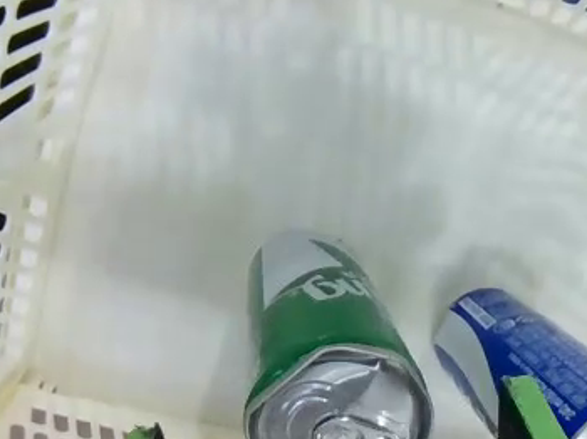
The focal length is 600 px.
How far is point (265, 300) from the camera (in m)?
0.206
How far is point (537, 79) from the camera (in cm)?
26.8
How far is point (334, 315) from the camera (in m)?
0.171
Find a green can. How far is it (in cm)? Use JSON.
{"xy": [332, 367], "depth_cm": 15.1}
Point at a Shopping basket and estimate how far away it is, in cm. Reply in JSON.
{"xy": [284, 57], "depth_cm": 25.6}
